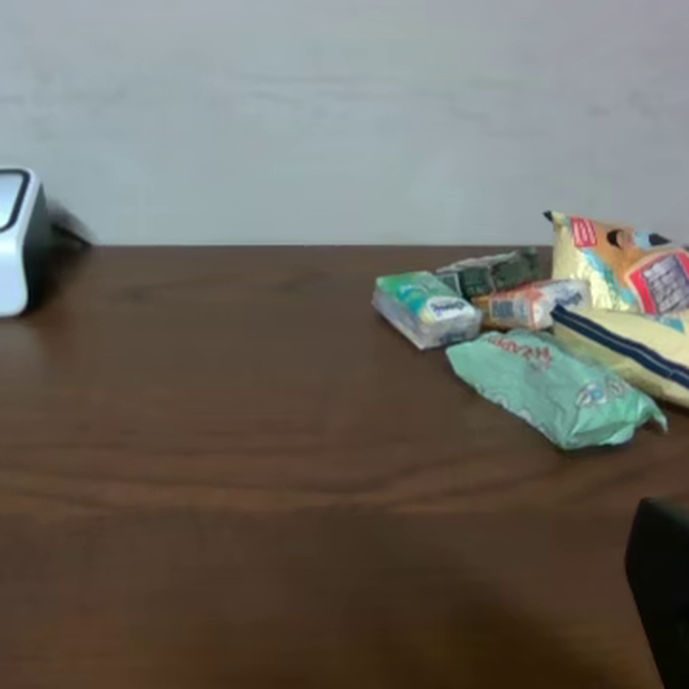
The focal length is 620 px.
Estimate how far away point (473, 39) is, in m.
0.526
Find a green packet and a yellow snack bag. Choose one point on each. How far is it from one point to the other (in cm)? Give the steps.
Green packet: at (575, 400), depth: about 34.6 cm
Yellow snack bag: at (672, 353), depth: about 35.8 cm
Difference in the image plane: about 6.8 cm
Depth difference = 35.8 - 34.6 = 1.2 cm
Total distance = sqrt(difference in the image plane^2 + depth difference^2) = sqrt(6.8^2 + 1.2^2) = 6.9 cm
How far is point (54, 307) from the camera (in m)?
0.512
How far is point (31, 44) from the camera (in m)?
0.525
